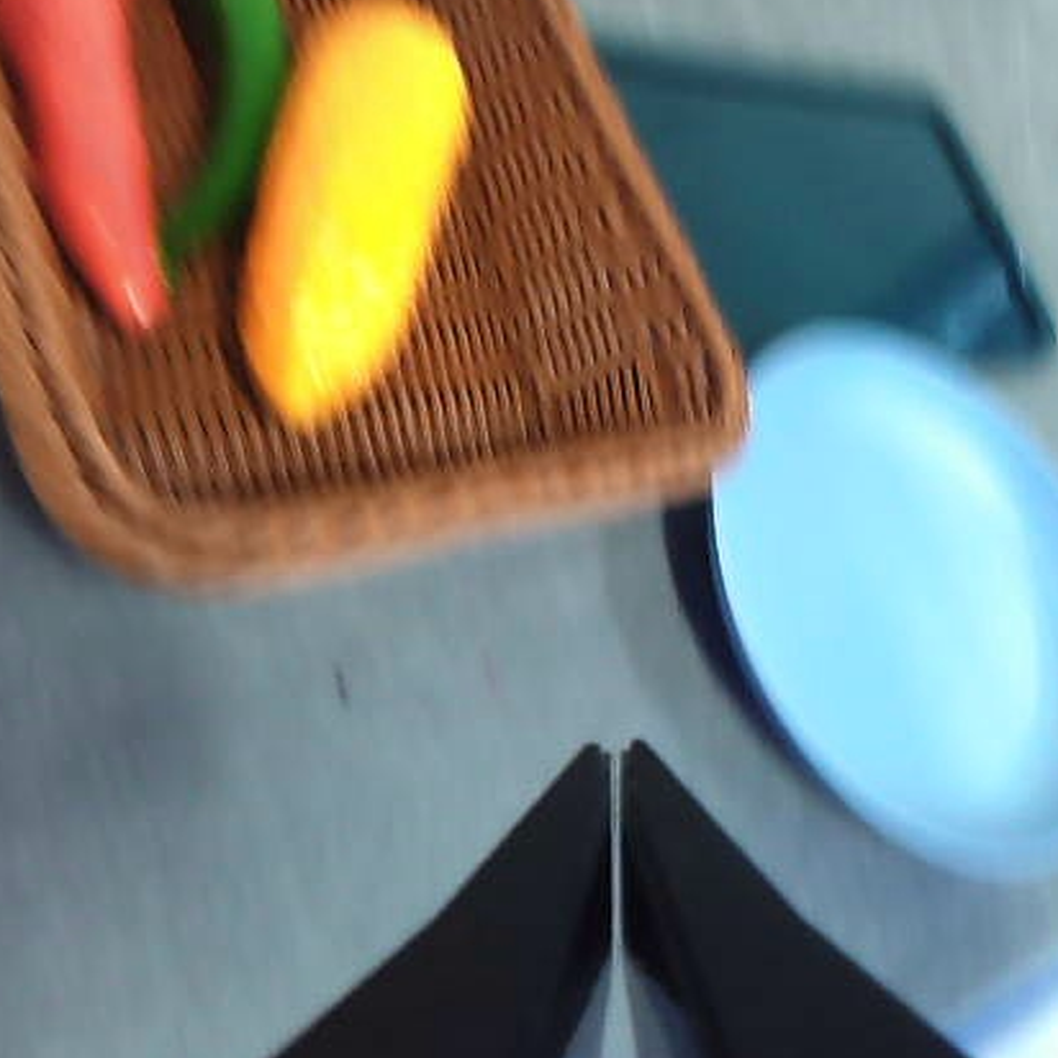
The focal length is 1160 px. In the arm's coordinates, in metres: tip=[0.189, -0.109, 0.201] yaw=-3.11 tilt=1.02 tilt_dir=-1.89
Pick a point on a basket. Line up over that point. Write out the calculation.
Basket: at (625, 327)
Spot straight below the gripper: (216, 1032)
Offset right in the image ≈ 0.076 m
Offset up in the image ≈ 0.198 m
Image right, in the arm's axes = (cos(yaw), sin(yaw)) = (cos(-3.11), sin(-3.11)) = (-1.000, -0.032)
Image up, in the arm's axes = (-sin(yaw), cos(yaw)) = (0.032, -1.000)
Move = offset right · image right + offset up · image up = 0.076 · (-1.000, -0.032) + 0.198 · (0.032, -1.000) = (-0.070, -0.200) m
New position = tip + move = (0.189, -0.109) + (-0.070, -0.200) = (0.119, -0.309) m
Distance to move = √((-0.070)² + (-0.200)²) = 0.212 m
Lined up to begin with (within 0.02 m)? 0.212 ≥ 0.02, so no
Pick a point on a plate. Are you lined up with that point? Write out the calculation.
Plate: at (925, 604)
Spot straight below the gripper: (216, 1032)
Offset right in the image ≈ 0.236 m
Offset up in the image ≈ 0.165 m
Image right, in the arm's axes = (cos(yaw), sin(yaw)) = (cos(-3.11), sin(-3.11)) = (-1.000, -0.032)
Image up, in the arm's axes = (-sin(yaw), cos(yaw)) = (0.032, -1.000)
Move = offset right · image right + offset up · image up = 0.236 · (-1.000, -0.032) + 0.165 · (0.032, -1.000) = (-0.231, -0.173) m
New position = tip + move = (0.189, -0.109) + (-0.231, -0.173) = (-0.042, -0.282) m
Distance to move = √((-0.231)² + (-0.173)²) = 0.289 m
Lined up (within 0.02 m)? 0.289 ≥ 0.02, so no
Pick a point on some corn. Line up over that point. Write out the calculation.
Corn: at (347, 209)
Spot straight below the gripper: (216, 1032)
Offset right in the image ≈ -0.016 m (as if seen from straight overhead; perspective puts the point's pixel right of the landing spot)
Offset up in the image ≈ 0.188 m
Image right, in the arm's axes = (cos(yaw), sin(yaw)) = (cos(-3.11), sin(-3.11)) = (-1.000, -0.032)
Image up, in the arm's axes = (-sin(yaw), cos(yaw)) = (0.032, -1.000)
Move = offset right · image right + offset up · image up = -0.016 · (-1.000, -0.032) + 0.188 · (0.032, -1.000) = (0.022, -0.187) m
New position = tip + move = (0.189, -0.109) + (0.022, -0.187) = (0.211, -0.296) m
Distance to move = √(0.022² + (-0.187)²) = 0.188 m
Lined up to begin with (within 0.02 m)? 0.188 ≥ 0.02, so no
